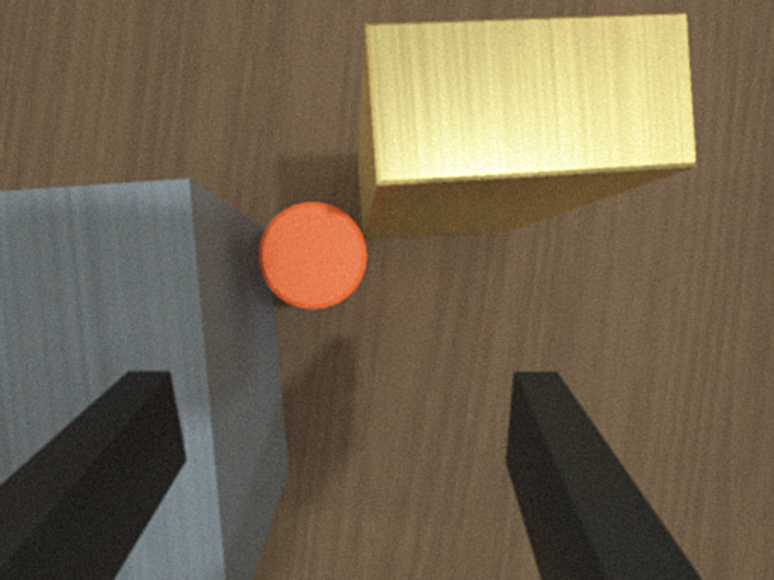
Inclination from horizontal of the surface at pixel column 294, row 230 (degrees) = 0
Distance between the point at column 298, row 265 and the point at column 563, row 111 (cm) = 7.3
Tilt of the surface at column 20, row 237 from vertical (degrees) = 90
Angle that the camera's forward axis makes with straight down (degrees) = 4
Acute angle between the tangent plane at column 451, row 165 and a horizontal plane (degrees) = 0
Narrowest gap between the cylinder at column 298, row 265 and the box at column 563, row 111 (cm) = 0.5
